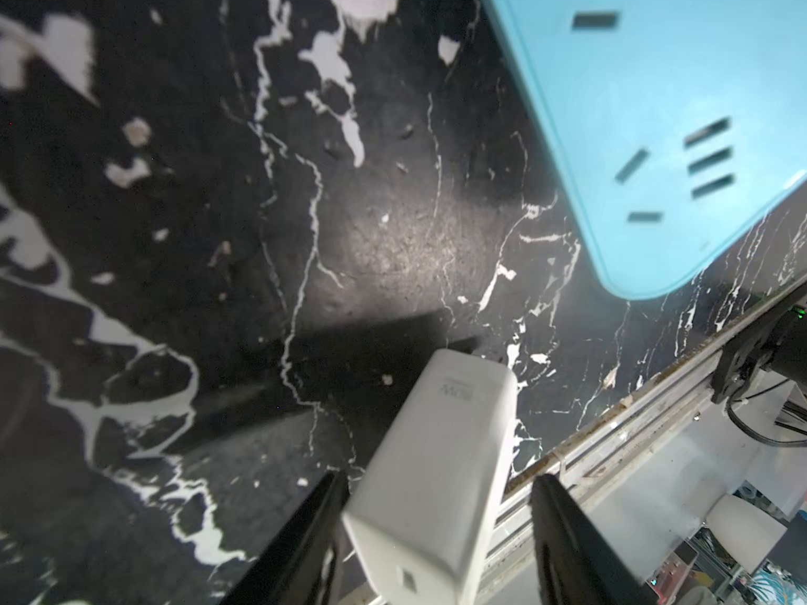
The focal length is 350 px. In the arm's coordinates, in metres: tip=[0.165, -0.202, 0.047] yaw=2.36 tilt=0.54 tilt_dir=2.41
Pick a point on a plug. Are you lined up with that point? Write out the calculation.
Plug: at (441, 476)
Where the gripper would land: (443, 492)
Error right in the image ≈ -0.001 m
Error up in the image ≈ 0.007 m
Image right, in the arm's axes = (cos(yaw), sin(yaw)) = (cos(2.36), sin(2.36)) = (-0.710, 0.704)
Image up, in the arm's axes = (-sin(yaw), cos(yaw)) = (-0.704, -0.710)
Move = error right · image right + error up · image up = -0.001 · (-0.710, 0.704) + 0.007 · (-0.704, -0.710) = (-0.004, -0.006) m
Goal = tip + move = (0.165, -0.202) + (-0.004, -0.006) = (0.161, -0.208) m
Distance to move = √((-0.004)² + (-0.006)²) = 0.007 m
Lined up (within 0.02 m)? 0.007 < 0.02, so yes
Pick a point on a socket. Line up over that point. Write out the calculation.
Socket: at (687, 121)
Where the gripper would land: (443, 492)
Error right in the image ≈ 0.048 m
Error up in the image ≈ 0.085 m
Image right, in the arm's axes = (cos(yaw), sin(yaw)) = (cos(2.36), sin(2.36)) = (-0.710, 0.704)
Image up, in the arm's axes = (-sin(yaw), cos(yaw)) = (-0.704, -0.710)
Move = error right · image right + error up · image up = 0.048 · (-0.710, 0.704) + 0.085 · (-0.704, -0.710) = (-0.094, -0.027) m
Goal = tip + move = (0.165, -0.202) + (-0.094, -0.027) = (0.071, -0.229) m
Distance to move = √((-0.094)² + (-0.027)²) = 0.098 m
Lined up before moving (within 0.02 m)? 0.098 ≥ 0.02, so no
